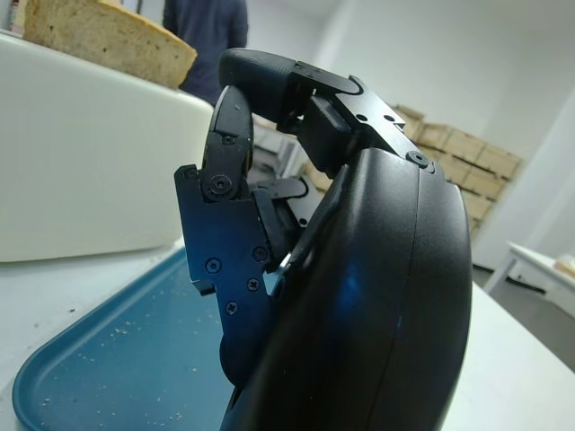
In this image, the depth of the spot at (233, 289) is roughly 7.1 centimeters.
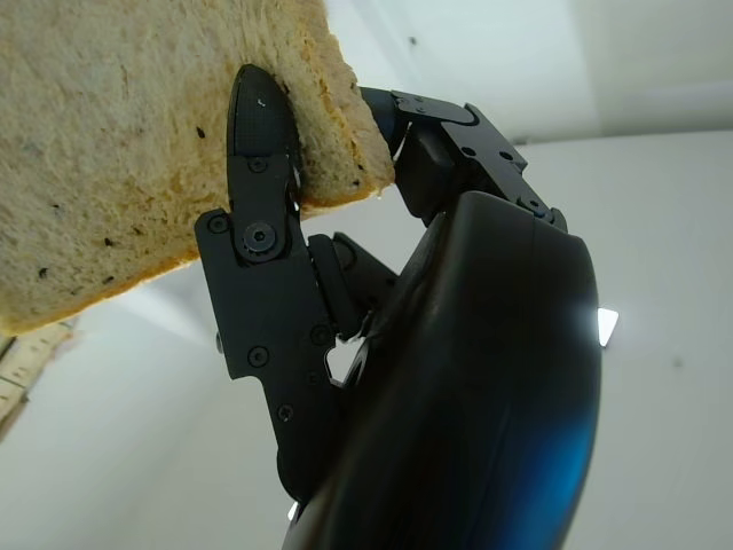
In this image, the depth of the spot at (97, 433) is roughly 274.2 centimeters.
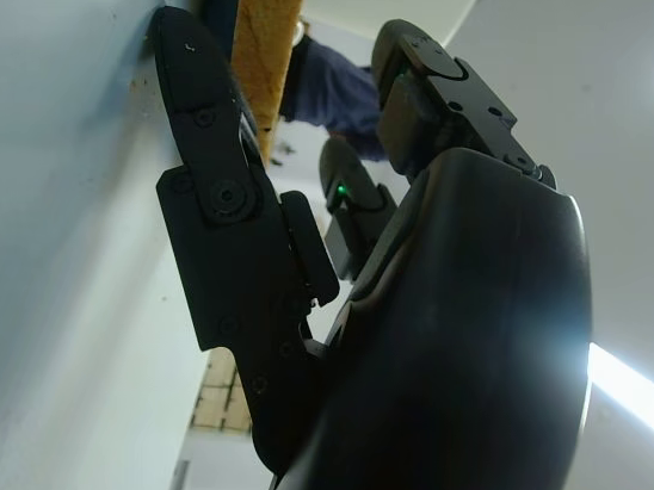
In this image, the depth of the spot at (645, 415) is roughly 172.4 centimeters.
